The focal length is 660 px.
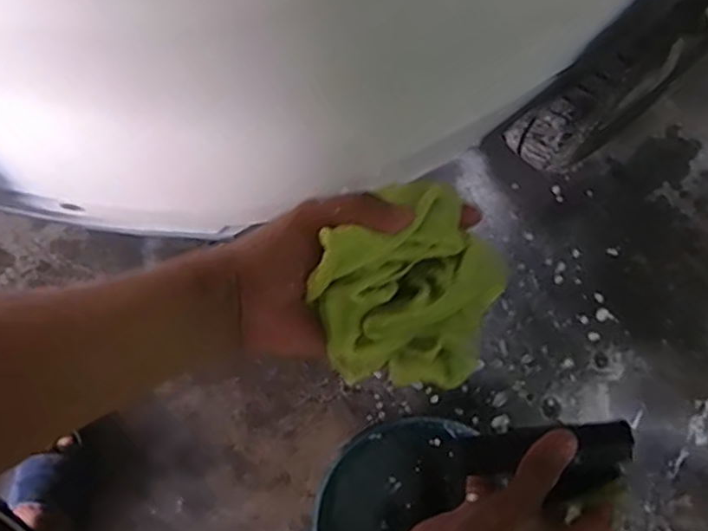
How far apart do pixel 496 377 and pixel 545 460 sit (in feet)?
2.951

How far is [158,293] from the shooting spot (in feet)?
1.205

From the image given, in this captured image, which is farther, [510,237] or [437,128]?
[510,237]

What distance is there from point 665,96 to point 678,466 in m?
0.791

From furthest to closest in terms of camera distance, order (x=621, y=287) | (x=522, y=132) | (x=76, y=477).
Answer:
1. (x=621, y=287)
2. (x=76, y=477)
3. (x=522, y=132)

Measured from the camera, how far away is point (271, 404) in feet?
4.048

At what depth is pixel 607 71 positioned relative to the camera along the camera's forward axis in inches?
33.46

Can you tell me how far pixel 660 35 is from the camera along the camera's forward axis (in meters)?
0.804

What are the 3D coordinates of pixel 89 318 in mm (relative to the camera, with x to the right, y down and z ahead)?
(-140, 28, 351)

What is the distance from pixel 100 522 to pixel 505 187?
1.020 metres

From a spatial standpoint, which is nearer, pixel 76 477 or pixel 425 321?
pixel 425 321

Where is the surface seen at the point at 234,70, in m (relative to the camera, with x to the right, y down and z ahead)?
(-0.072, -0.118, 0.402)

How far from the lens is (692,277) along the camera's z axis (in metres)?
1.324

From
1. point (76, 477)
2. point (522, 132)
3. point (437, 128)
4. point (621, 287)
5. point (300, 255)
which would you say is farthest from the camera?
point (621, 287)

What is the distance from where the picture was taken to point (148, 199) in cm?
53.8

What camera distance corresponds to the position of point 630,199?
139.6cm

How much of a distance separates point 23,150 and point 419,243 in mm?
325

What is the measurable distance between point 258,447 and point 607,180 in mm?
906

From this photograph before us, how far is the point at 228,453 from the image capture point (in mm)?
1228

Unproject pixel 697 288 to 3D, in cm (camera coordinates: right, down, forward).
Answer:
(69.1, 4.7, 131.0)

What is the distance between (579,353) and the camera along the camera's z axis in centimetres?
127.8

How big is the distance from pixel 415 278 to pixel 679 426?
1.069 meters

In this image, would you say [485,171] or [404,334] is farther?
[485,171]
